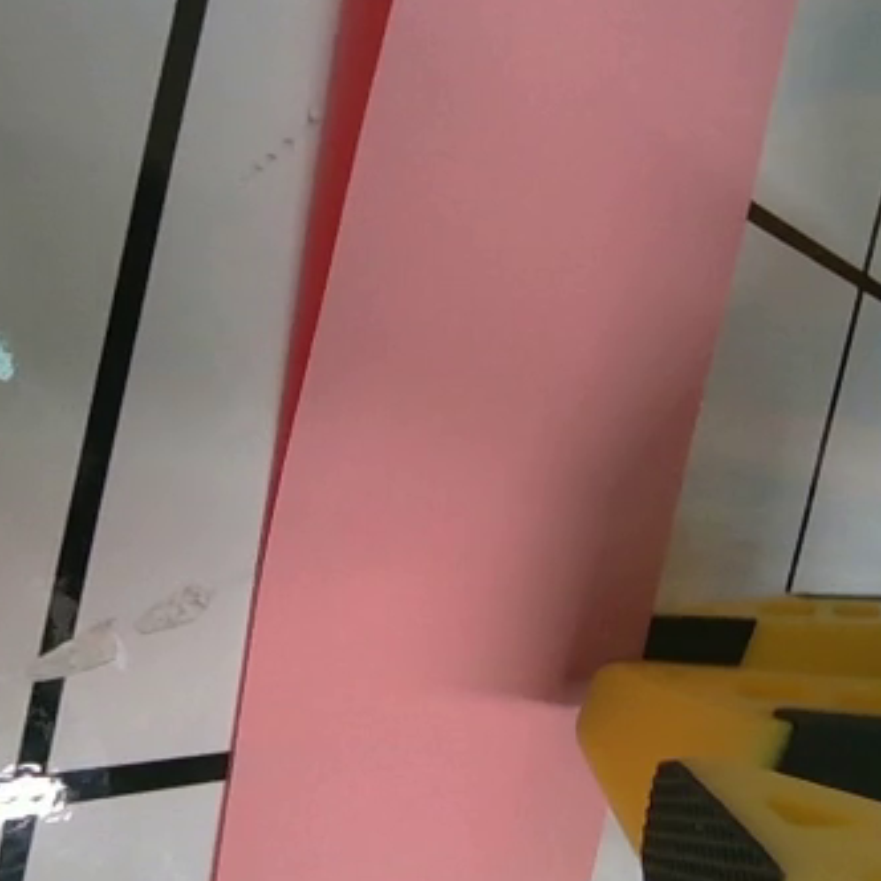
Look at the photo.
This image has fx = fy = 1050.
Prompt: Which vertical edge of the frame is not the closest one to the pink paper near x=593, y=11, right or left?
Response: left

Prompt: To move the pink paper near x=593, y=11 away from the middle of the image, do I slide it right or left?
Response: right

